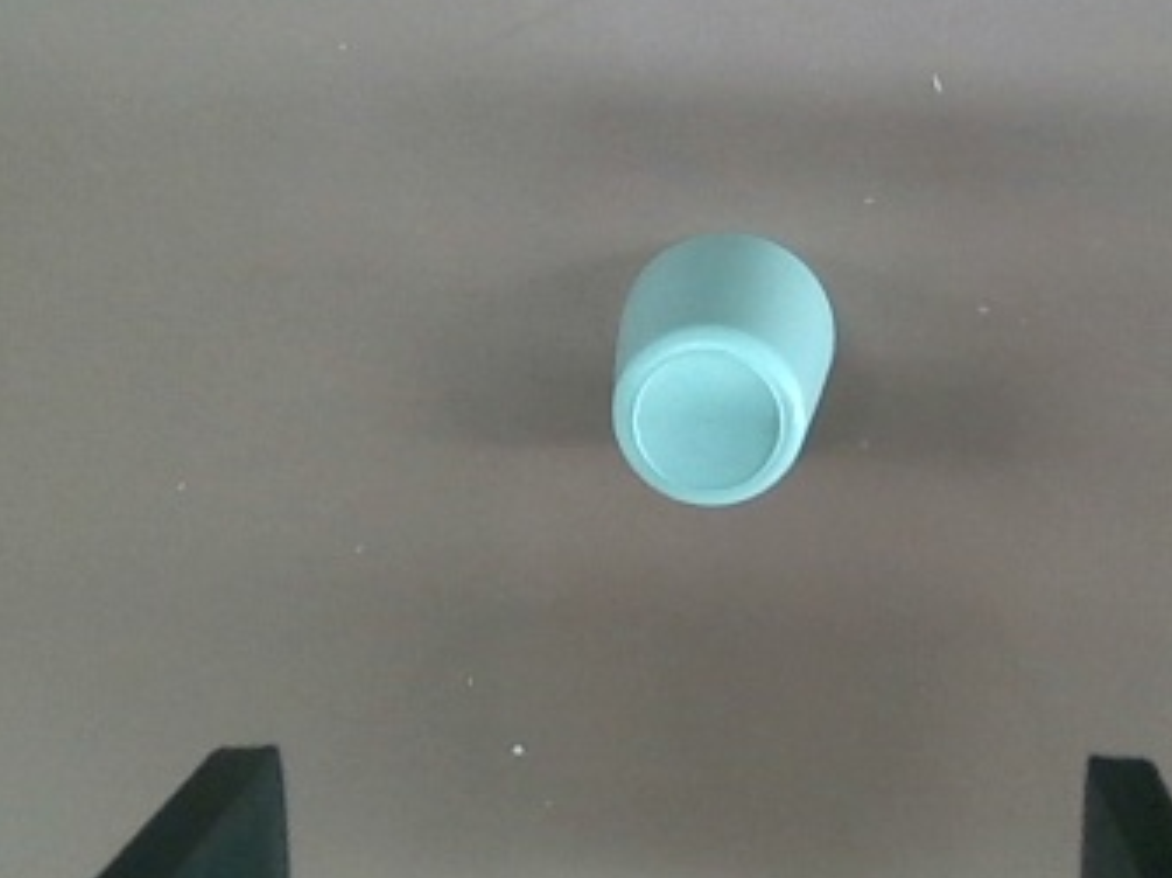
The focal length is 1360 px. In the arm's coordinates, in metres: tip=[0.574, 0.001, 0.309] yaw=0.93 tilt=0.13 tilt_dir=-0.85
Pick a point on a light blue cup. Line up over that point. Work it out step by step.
Light blue cup: pixel (729, 323)
Where the gripper would land: (769, 270)
Gap right in the picture ~ -0.010 m
Gap up in the picture ~ -0.006 m
Picture right, in the arm's axes = (cos(yaw), sin(yaw)) = (cos(0.93), sin(0.93)) = (0.598, 0.802)
Picture up, in the arm's axes = (-sin(yaw), cos(yaw)) = (-0.802, 0.598)
Move = gap right * picture right + gap up * picture up = -0.010 * (0.598, 0.802) + (-0.006) * (-0.802, 0.598) = (-0.001, -0.012) m
Goal = tip + move = (0.574, 0.001) + (-0.001, -0.012) = (0.573, -0.011) m
Length of the move = sqrt((-0.001)**2 + (-0.012)**2) = 0.012 m
Lined up to begin with (within 0.02 m)? 0.012 < 0.02, so yes
